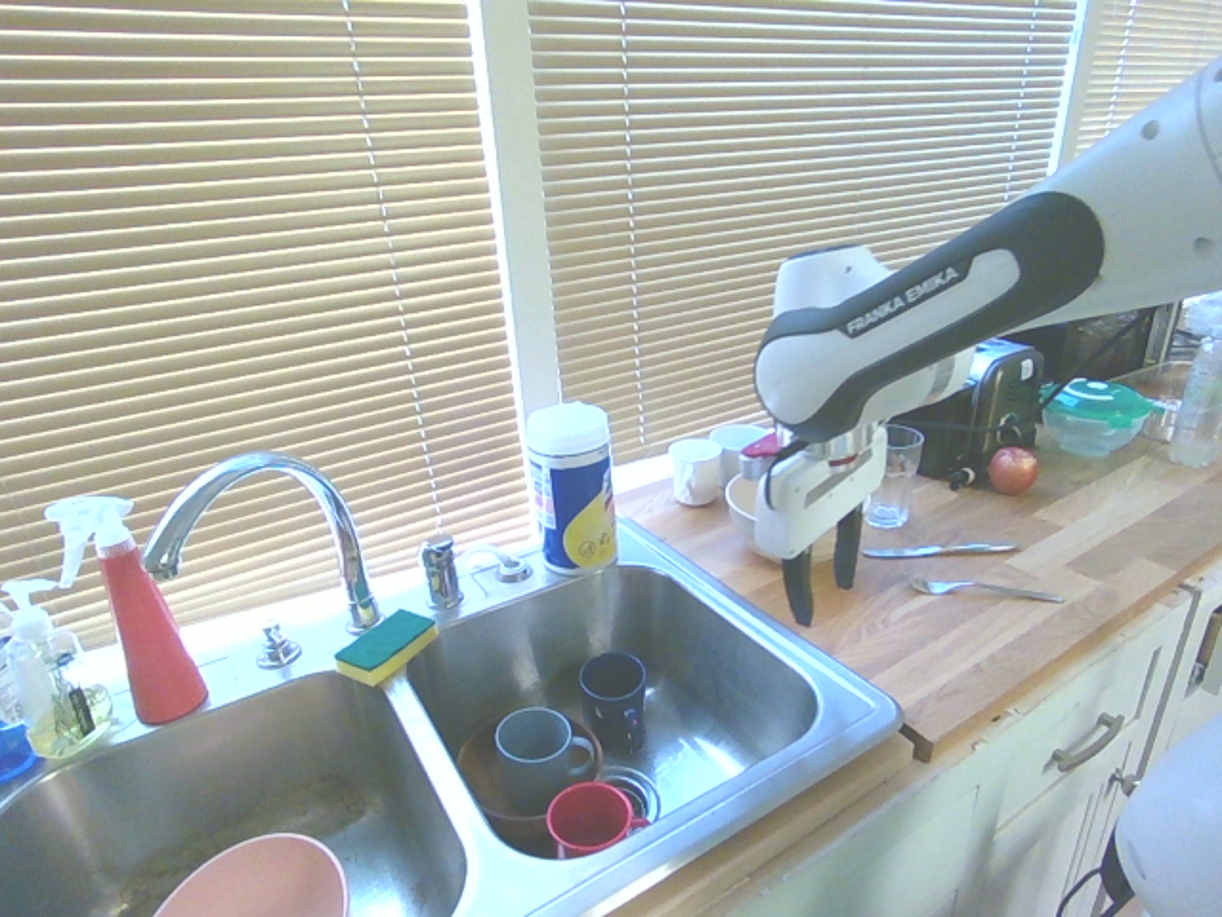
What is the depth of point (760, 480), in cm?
66.7
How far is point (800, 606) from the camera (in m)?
0.734
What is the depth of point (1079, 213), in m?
0.392
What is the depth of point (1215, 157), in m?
0.350
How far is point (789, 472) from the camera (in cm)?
65.6
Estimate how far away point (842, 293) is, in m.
0.624
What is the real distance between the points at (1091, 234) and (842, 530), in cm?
43.4
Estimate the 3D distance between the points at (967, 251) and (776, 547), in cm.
31.3
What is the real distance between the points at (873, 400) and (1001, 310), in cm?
12.8
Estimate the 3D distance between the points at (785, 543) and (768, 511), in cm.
3.2
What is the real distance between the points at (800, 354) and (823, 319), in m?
0.029
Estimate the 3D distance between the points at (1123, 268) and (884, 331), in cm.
12.9
